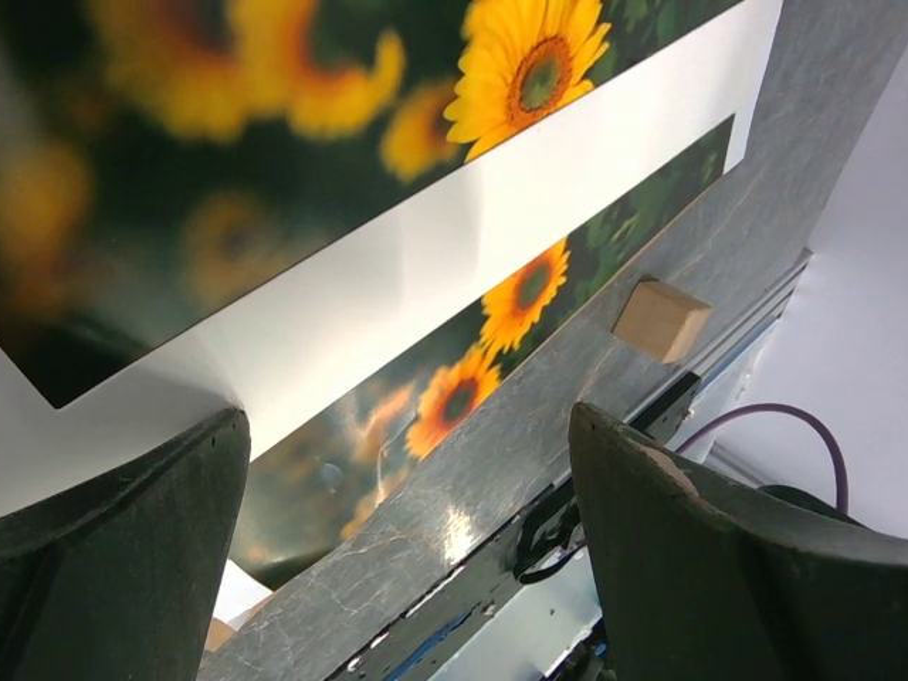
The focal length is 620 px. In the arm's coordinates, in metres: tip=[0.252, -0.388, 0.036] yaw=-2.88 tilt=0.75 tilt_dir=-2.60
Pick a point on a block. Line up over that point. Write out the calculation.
Block: at (663, 318)
Going straight down, the gripper lands at: (334, 363)
Offset right in the image ≈ 0.175 m
Offset up in the image ≈ -0.065 m (measured parallel to the ground, though from here the point appears above the landing spot)
Image right, in the arm's axes = (cos(yaw), sin(yaw)) = (cos(-2.88), sin(-2.88)) = (-0.966, -0.259)
Image up, in the arm's axes = (-sin(yaw), cos(yaw)) = (0.259, -0.966)
Move = offset right · image right + offset up · image up = 0.175 · (-0.966, -0.259) + (-0.065) · (0.259, -0.966) = (-0.186, 0.017) m
New position = tip + move = (0.252, -0.388) + (-0.186, 0.017) = (0.066, -0.371) m
Distance to move = √((-0.186)² + 0.017²) = 0.187 m
Lined up to begin with (within 0.02 m)? 0.187 ≥ 0.02, so no
